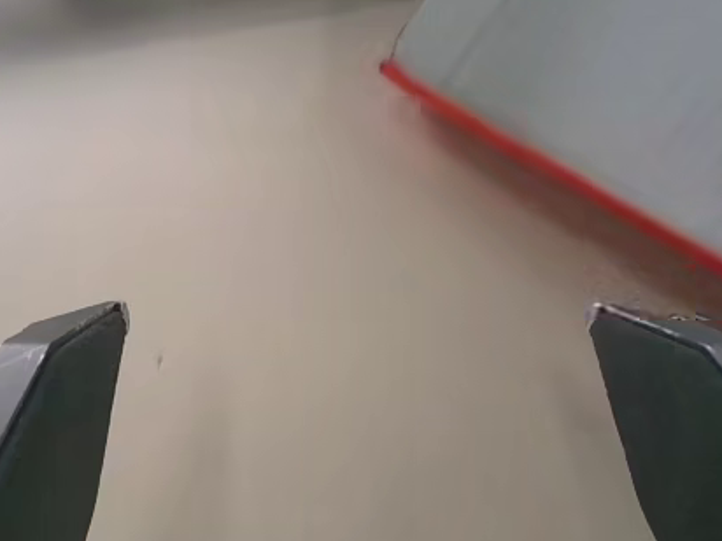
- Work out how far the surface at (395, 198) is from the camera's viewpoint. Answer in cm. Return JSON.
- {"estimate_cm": 17.3}
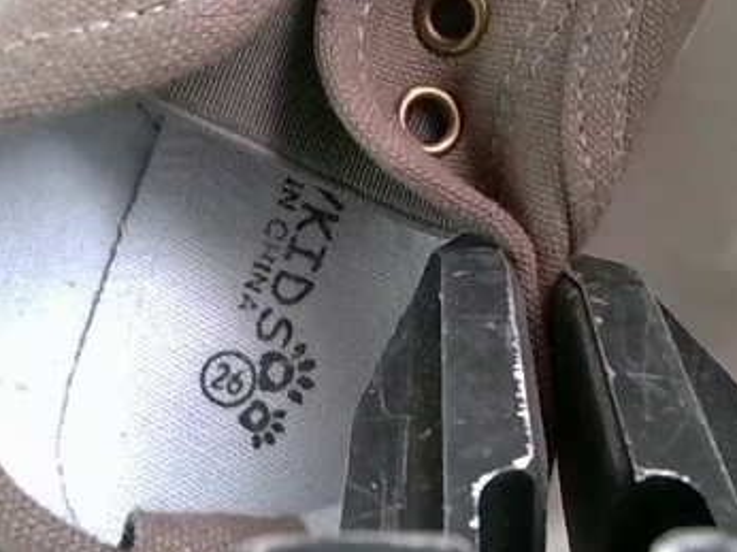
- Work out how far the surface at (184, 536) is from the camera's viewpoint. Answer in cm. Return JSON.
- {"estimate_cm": 9.2}
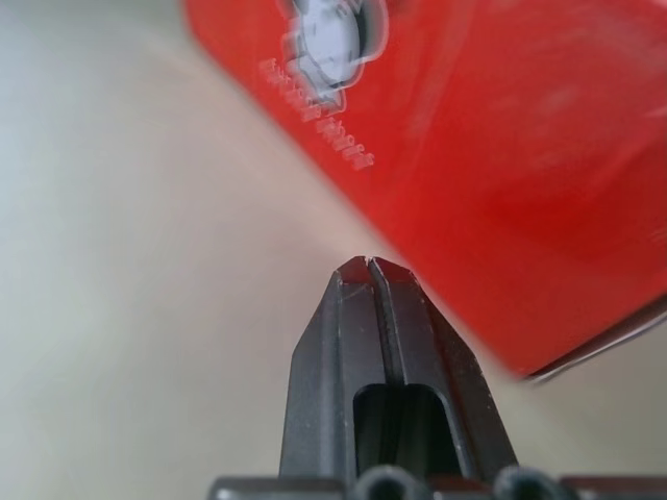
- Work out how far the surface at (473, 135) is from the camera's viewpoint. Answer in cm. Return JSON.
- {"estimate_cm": 9.8}
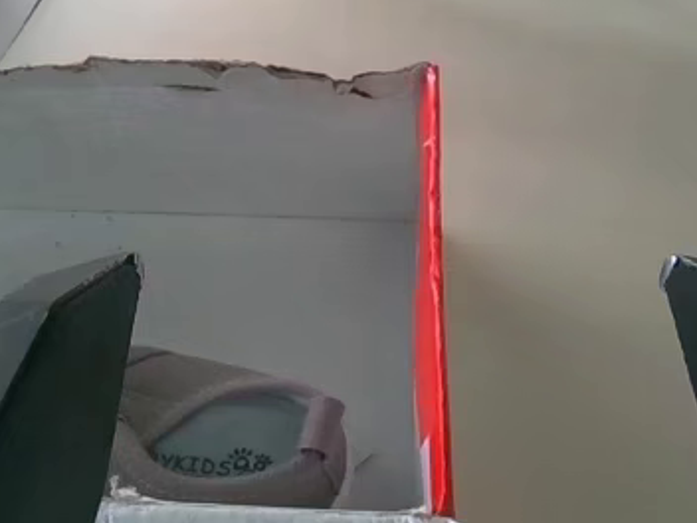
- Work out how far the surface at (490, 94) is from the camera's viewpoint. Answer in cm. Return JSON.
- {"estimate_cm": 34.5}
